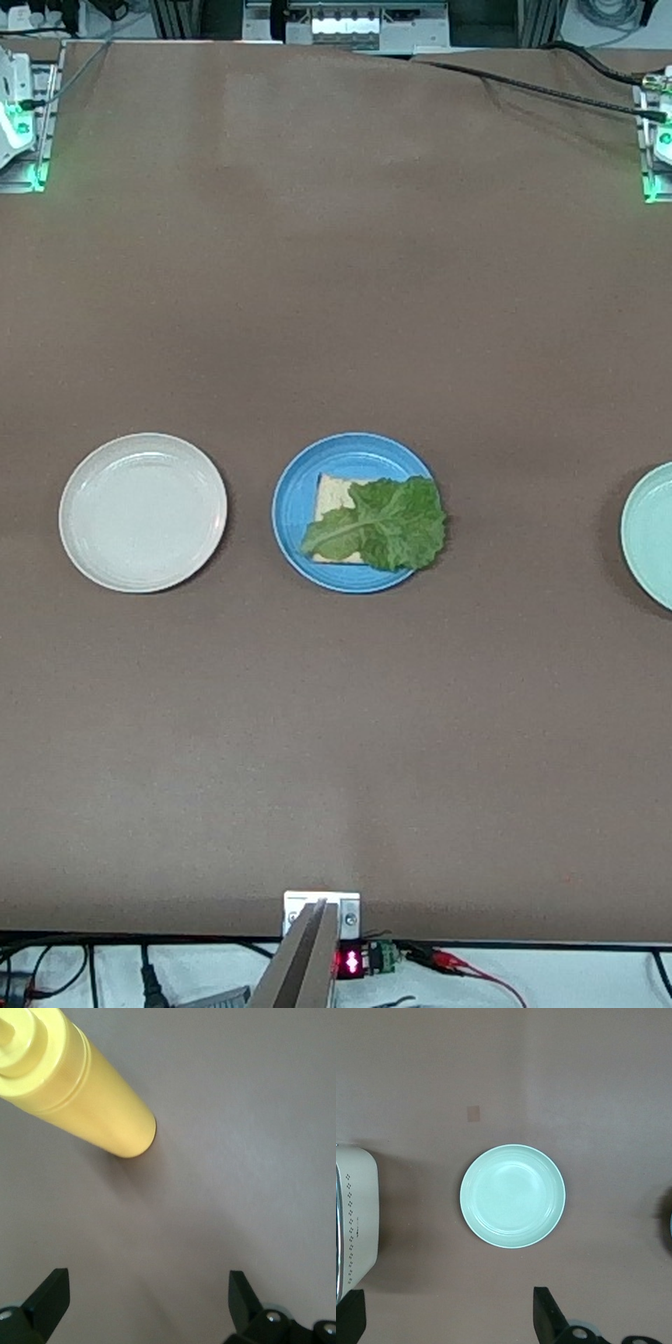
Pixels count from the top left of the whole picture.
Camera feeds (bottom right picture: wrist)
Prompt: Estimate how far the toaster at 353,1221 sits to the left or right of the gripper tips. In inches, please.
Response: 6.4 inches to the left.

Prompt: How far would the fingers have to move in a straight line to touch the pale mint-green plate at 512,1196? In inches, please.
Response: 15.8 inches.

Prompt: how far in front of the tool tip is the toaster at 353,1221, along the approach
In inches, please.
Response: 10.2 inches.

